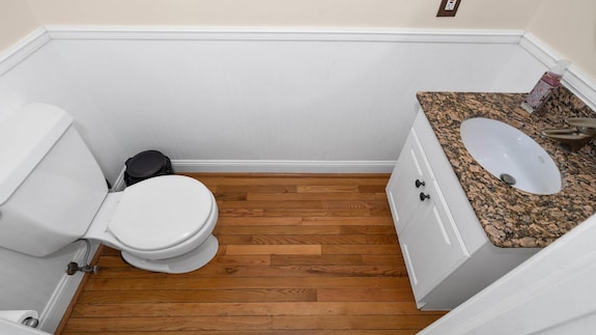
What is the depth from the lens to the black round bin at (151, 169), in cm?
158.1
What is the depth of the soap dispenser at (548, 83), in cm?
108.4
